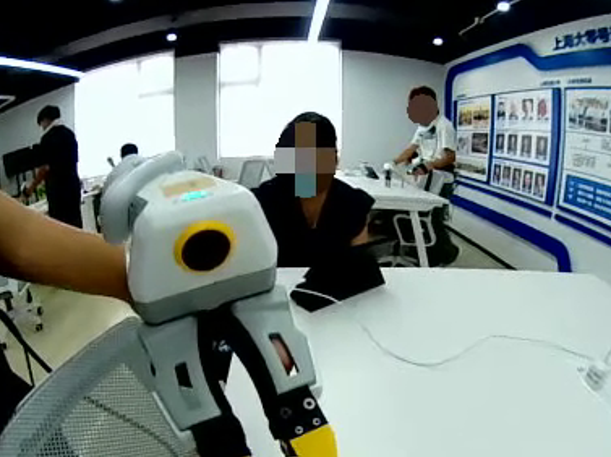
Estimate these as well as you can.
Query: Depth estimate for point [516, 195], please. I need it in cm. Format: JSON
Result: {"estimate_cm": 299.2}
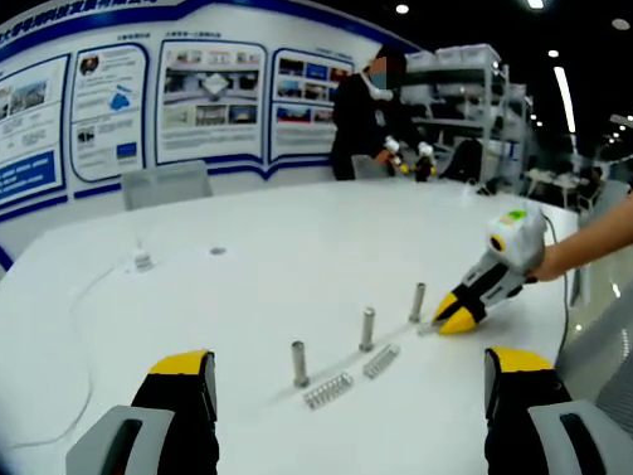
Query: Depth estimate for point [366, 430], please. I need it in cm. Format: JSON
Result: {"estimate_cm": 19.4}
